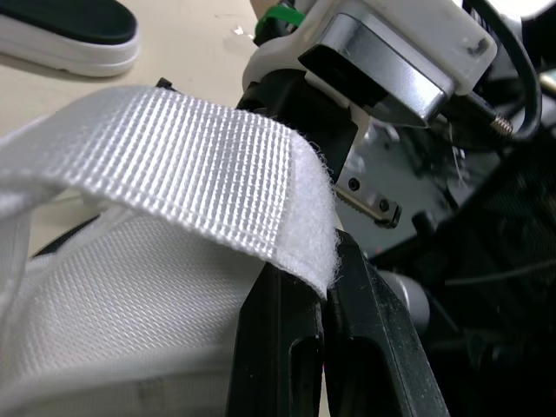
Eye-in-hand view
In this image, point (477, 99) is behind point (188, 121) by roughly 2.6cm.
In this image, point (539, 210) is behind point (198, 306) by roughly 34.3cm.
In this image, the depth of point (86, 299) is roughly 8.7cm.
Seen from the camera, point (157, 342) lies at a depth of 8.1cm.
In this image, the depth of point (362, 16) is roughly 8.3cm.
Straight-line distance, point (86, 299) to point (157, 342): 2.3cm.
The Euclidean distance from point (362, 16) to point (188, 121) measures 5.0cm.
